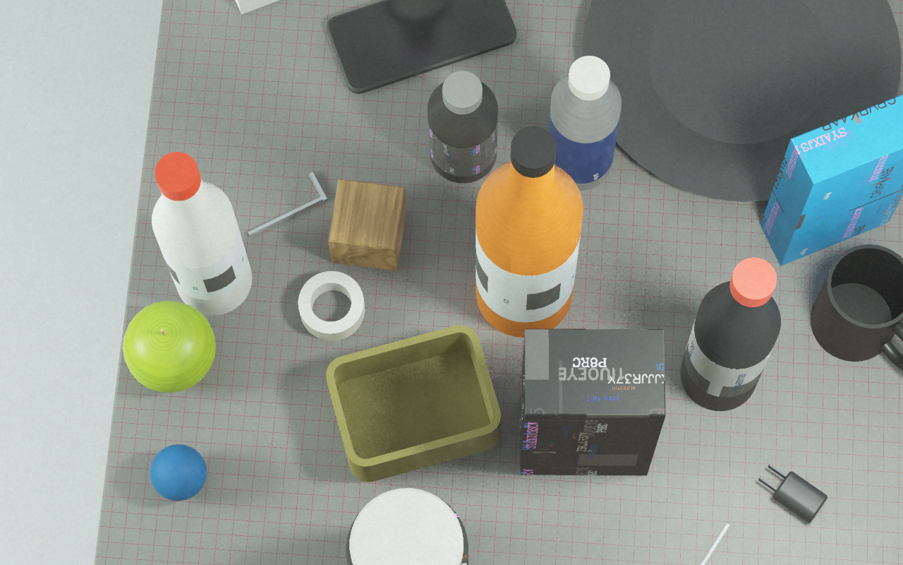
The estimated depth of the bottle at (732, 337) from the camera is 5.1 ft.
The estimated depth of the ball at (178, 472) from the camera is 5.4 ft.
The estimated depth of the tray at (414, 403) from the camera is 5.6 ft.
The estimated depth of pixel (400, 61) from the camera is 5.9 ft.
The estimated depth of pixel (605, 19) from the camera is 5.9 ft.
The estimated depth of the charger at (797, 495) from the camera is 5.4 ft.
